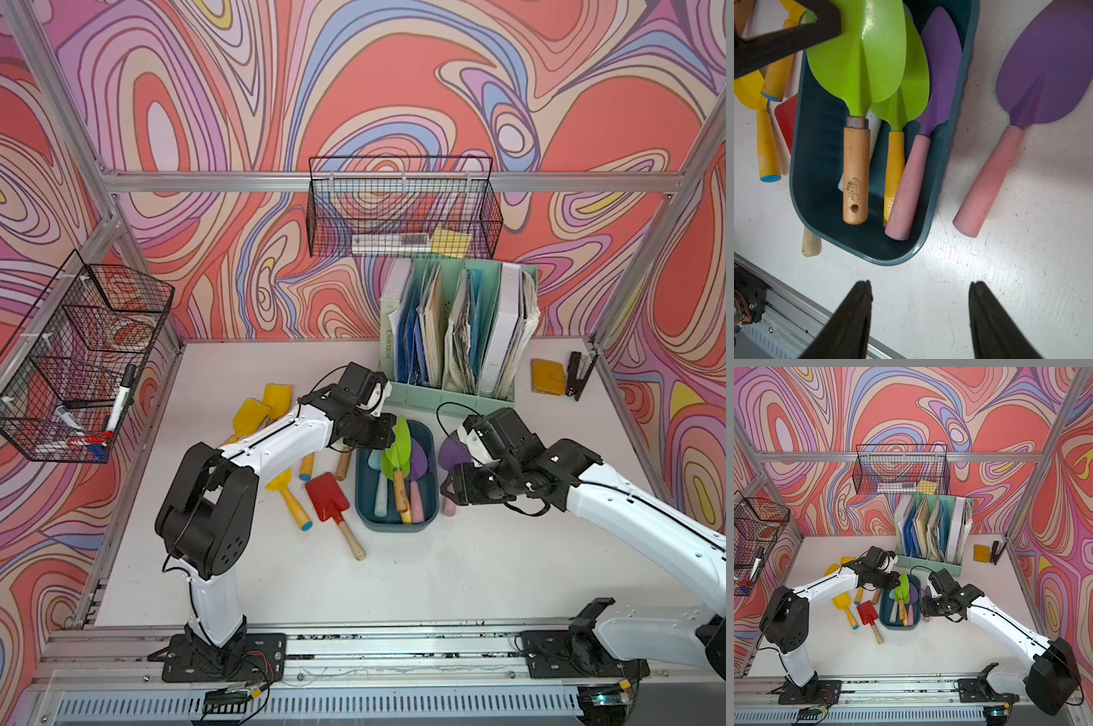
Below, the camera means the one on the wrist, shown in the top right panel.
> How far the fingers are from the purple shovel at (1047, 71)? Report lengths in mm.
approx 199 millimeters
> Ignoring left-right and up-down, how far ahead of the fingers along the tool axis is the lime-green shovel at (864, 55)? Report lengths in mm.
About 129 millimeters, forward only.
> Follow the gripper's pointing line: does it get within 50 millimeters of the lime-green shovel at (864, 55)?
no
